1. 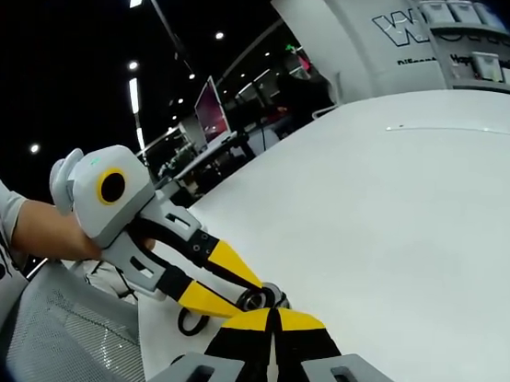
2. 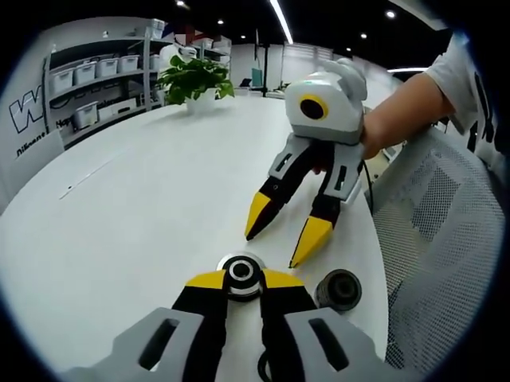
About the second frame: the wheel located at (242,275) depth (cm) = 12.3
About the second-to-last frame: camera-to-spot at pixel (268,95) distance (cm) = 375.0
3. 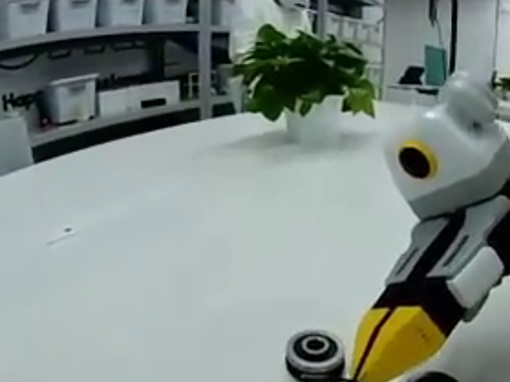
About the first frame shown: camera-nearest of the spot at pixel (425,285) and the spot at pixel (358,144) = spot at pixel (425,285)
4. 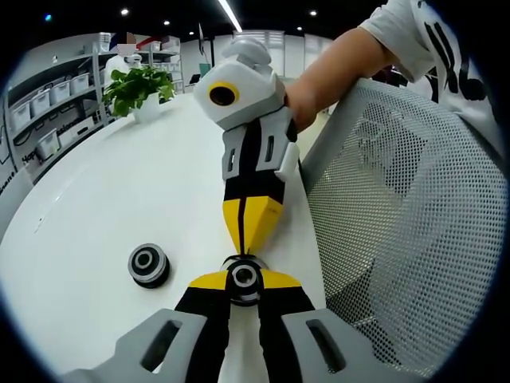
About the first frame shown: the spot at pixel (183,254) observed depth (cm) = 15.5
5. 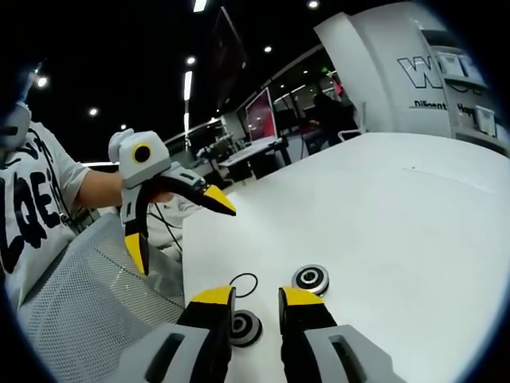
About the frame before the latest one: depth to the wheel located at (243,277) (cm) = 12.6
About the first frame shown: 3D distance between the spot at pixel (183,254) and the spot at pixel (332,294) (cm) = 12.7
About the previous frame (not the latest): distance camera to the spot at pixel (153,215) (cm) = 19.2
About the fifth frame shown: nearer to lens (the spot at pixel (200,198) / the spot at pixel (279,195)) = spot at pixel (200,198)
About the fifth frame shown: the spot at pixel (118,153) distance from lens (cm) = 16.5
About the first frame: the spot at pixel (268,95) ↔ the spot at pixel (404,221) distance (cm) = 415.6
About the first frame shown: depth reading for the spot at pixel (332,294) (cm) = 12.0
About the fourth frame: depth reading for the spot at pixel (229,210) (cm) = 14.4
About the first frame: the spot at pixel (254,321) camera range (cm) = 7.8
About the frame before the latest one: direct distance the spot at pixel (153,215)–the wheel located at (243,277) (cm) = 14.1
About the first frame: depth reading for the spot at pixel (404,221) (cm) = 13.7
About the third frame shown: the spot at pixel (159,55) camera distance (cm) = 291.4
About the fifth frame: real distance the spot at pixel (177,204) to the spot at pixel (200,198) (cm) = 86.0
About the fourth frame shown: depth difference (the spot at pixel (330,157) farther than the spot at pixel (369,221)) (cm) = 9.2
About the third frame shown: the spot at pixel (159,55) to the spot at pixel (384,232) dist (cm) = 286.0
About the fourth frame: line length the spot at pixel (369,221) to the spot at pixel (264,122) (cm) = 14.8
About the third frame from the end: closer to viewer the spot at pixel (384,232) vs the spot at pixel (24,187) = spot at pixel (384,232)
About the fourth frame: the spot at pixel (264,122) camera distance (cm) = 14.9
